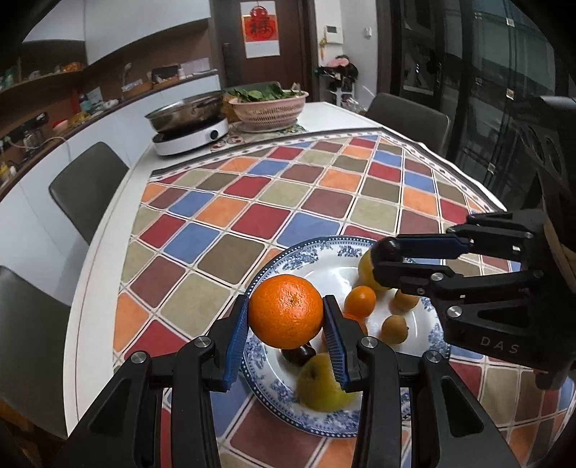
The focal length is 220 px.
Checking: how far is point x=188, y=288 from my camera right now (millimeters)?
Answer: 244 mm
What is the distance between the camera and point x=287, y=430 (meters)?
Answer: 0.136 m
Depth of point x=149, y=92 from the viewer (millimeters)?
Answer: 1134 mm
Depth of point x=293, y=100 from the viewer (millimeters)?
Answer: 517 mm
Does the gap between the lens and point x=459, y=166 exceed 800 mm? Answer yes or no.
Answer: yes
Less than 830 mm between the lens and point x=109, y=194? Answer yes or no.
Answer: yes
